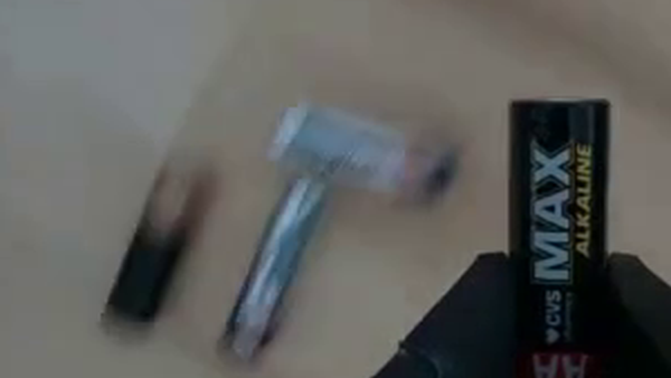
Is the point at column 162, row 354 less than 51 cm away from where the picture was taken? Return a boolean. true
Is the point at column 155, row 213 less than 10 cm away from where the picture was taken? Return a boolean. false
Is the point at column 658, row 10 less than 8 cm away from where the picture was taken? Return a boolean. false
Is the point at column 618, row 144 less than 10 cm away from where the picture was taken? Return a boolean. false
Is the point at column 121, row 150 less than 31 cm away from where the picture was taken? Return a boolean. true
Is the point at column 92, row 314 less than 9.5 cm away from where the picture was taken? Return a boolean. false
